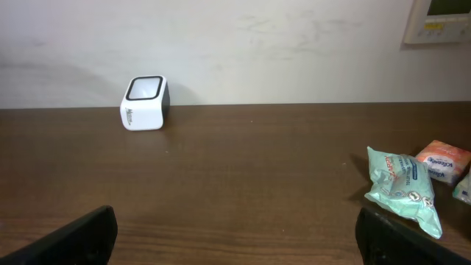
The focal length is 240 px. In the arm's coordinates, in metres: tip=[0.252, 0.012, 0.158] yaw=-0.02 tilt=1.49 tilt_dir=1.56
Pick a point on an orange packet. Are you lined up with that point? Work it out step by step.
Orange packet: pixel (443, 161)
Spot straight below the gripper: below the image
Offset right in the image ≈ 0.298 m
Offset up in the image ≈ 0.219 m
Image right, in the arm's axes = (cos(yaw), sin(yaw)) = (cos(-0.02), sin(-0.02)) = (1.000, -0.020)
Image up, in the arm's axes = (-sin(yaw), cos(yaw)) = (0.020, 1.000)
Move = offset right * image right + offset up * image up = 0.298 * (1.000, -0.020) + 0.219 * (0.020, 1.000) = (0.302, 0.213) m
New position = tip + move = (0.252, 0.012) + (0.302, 0.213) = (0.554, 0.225) m
Length of the move = sqrt(0.302^2 + 0.213^2) = 0.370 m
Lined up (within 0.02 m)? 0.370 >= 0.02, so no
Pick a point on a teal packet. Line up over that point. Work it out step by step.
Teal packet: pixel (404, 191)
Spot straight below the gripper: below the image
Offset right in the image ≈ 0.198 m
Offset up in the image ≈ 0.151 m
Image right, in the arm's axes = (cos(yaw), sin(yaw)) = (cos(-0.02), sin(-0.02)) = (1.000, -0.020)
Image up, in the arm's axes = (-sin(yaw), cos(yaw)) = (0.020, 1.000)
Move = offset right * image right + offset up * image up = 0.198 * (1.000, -0.020) + 0.151 * (0.020, 1.000) = (0.201, 0.147) m
New position = tip + move = (0.252, 0.012) + (0.201, 0.147) = (0.453, 0.159) m
Length of the move = sqrt(0.201^2 + 0.147^2) = 0.249 m
Lined up already (within 0.02 m)? 0.249 >= 0.02, so no
